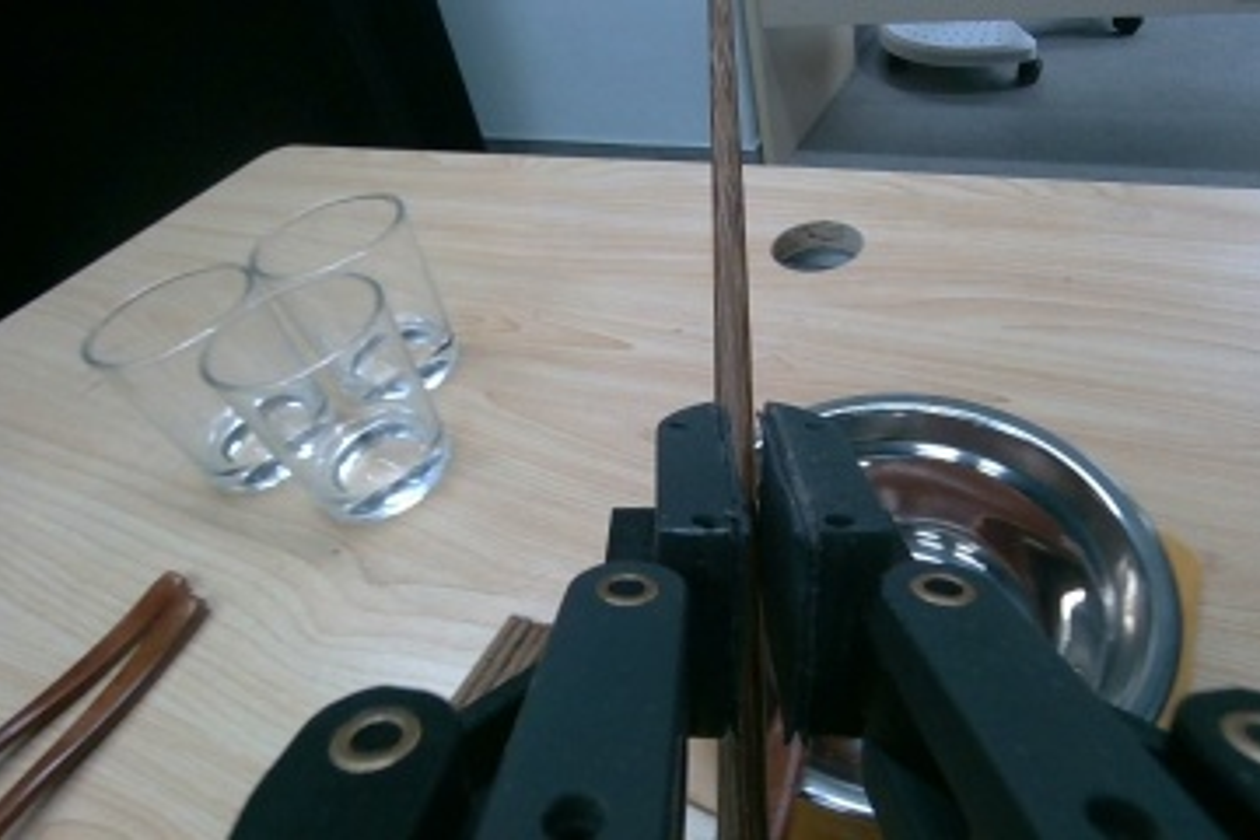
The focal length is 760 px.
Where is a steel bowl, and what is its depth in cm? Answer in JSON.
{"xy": [1006, 505], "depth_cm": 23.7}
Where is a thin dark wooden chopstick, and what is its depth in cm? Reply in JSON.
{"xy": [166, 593], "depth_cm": 31.3}
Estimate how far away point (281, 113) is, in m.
1.525
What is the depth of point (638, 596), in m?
0.070
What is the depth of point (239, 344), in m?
0.313
